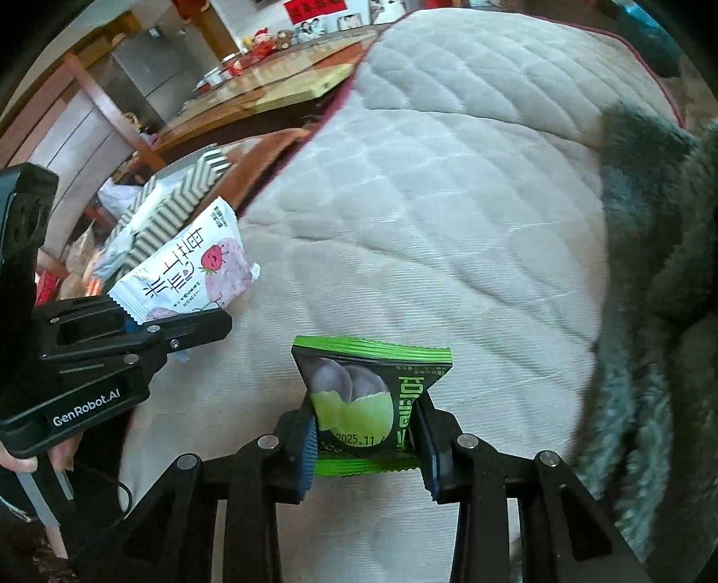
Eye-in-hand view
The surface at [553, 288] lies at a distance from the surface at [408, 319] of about 106 millimetres.
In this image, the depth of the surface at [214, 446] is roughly 158 millimetres.
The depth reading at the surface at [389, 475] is 128 millimetres.
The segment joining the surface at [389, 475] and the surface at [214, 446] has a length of 127 millimetres.
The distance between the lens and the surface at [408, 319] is 167 millimetres.
